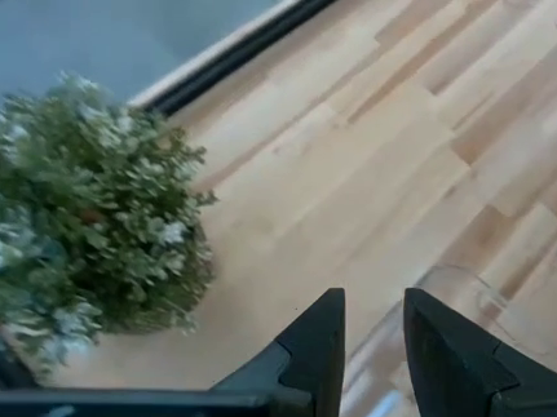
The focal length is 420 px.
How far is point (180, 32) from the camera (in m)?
1.485
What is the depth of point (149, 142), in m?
0.241
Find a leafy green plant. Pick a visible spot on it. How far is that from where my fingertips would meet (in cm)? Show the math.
Where the fingertips would meet: pixel (379, 309), depth ≈ 11.0 cm
Leafy green plant: pixel (70, 256), depth ≈ 21.8 cm
Ahead = object depth - fingertip depth = 21.8 - 11.0 = 10.8 cm
Right of the fingertips ≈ -15.2 cm
Down from the fingertips ≈ -0.8 cm
Straight-line distance = √(ahead² + right² + down²) = √(10.8² + (-15.2)² + (-0.8)²) = 18.7 cm
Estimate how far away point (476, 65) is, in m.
0.549
